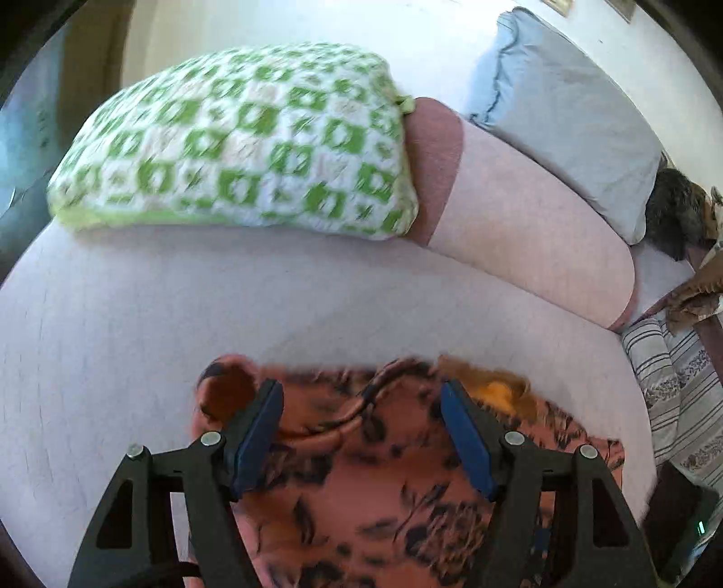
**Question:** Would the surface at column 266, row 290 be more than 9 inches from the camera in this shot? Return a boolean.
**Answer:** true

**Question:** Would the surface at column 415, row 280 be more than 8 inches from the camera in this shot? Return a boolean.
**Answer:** true

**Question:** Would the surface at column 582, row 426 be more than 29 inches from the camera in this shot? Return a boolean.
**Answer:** false

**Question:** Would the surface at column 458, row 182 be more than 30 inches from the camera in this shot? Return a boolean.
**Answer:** false

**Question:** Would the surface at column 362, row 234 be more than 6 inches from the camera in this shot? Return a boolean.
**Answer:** true

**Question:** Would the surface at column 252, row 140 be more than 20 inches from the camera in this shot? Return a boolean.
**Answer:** false

